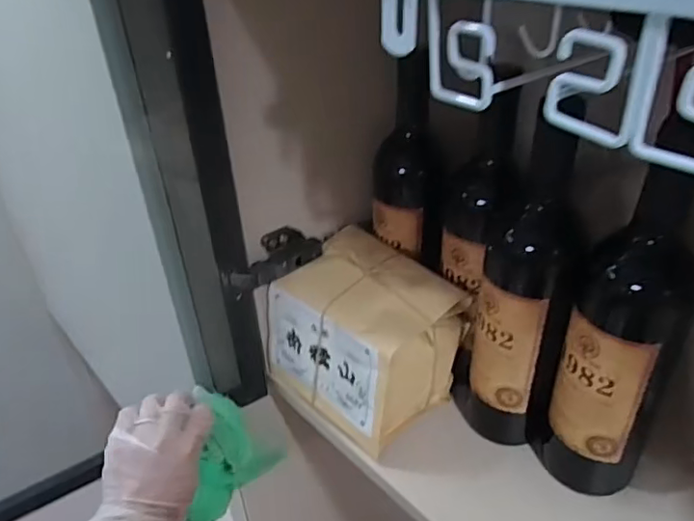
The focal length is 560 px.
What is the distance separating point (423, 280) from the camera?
18.95 inches

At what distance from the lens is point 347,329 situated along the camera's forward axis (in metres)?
0.463

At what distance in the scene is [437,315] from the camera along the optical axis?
1.499ft

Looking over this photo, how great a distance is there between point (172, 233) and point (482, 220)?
0.258 metres

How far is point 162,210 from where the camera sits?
0.448 metres

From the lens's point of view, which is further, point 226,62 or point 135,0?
point 226,62

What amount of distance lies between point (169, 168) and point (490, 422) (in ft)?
1.156

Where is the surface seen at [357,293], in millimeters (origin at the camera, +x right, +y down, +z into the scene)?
(9, 28, 481)

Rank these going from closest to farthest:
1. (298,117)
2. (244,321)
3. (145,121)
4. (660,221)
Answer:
(660,221) → (145,121) → (298,117) → (244,321)

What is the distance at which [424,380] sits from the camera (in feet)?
1.566

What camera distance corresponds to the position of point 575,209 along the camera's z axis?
1.263 feet

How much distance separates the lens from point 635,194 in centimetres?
34.7

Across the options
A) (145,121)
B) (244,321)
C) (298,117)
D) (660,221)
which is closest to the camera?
(660,221)

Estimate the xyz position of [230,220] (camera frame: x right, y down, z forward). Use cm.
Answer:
(-9.9, -3.4, 47.8)

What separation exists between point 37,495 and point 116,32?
0.384 meters

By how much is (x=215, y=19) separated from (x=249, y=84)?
5.3cm

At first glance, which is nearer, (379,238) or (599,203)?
(599,203)

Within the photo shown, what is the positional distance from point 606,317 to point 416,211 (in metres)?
0.197

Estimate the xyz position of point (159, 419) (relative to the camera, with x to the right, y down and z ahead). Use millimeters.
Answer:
(-157, 133, 470)

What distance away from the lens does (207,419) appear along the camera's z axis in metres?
0.493

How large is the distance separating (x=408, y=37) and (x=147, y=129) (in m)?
0.233

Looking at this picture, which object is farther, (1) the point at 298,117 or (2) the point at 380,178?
(2) the point at 380,178

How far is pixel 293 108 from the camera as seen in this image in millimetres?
467
